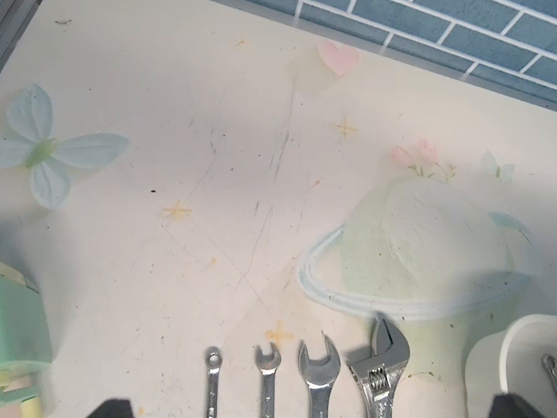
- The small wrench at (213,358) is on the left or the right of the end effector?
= left
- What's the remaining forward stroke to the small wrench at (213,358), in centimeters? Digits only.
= 15.2
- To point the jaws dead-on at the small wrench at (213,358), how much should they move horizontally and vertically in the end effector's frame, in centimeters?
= 7.7 to the left, 16.8 down
